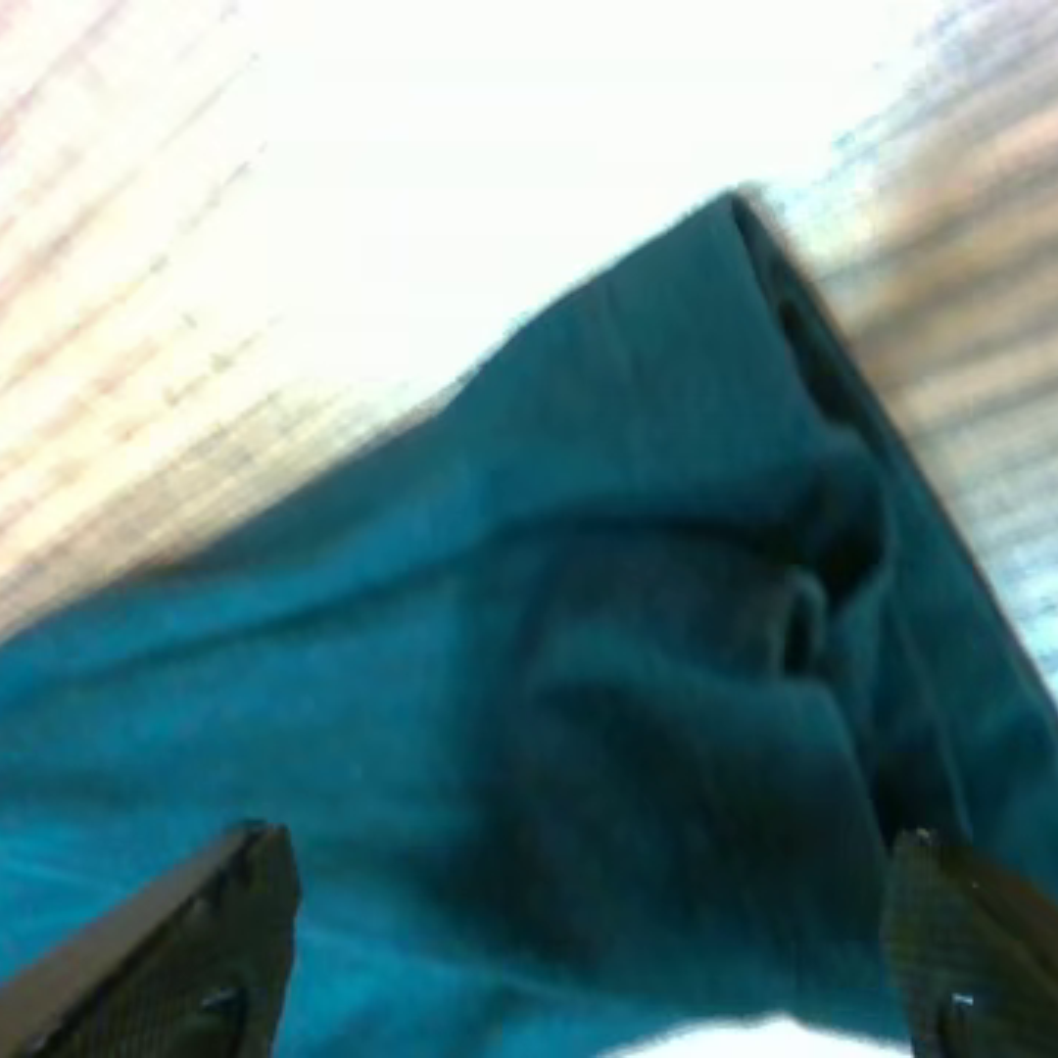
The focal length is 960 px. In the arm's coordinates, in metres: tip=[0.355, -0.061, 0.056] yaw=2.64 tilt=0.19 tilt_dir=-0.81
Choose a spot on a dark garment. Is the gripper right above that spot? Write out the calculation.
Dark garment: pixel (592, 662)
Spot straight below the gripper: (654, 626)
Gap right in the image ≈ -0.010 m
Gap up in the image ≈ -0.008 m
Image right, in the arm's axes = (cos(yaw), sin(yaw)) = (cos(2.64), sin(2.64)) = (-0.877, 0.481)
Image up, in the arm's axes = (-sin(yaw), cos(yaw)) = (-0.481, -0.877)
Move = gap right × image right + gap up × image up = -0.010 × (-0.877, 0.481) + (-0.008) × (-0.481, -0.877) = (0.013, 0.002) m
New position = tip + move = (0.355, -0.061) + (0.013, 0.002) = (0.368, -0.059) m
Distance to move = √(0.013² + 0.002²) = 0.013 m
Lined up (within 0.02 m)? 0.013 < 0.02, so yes
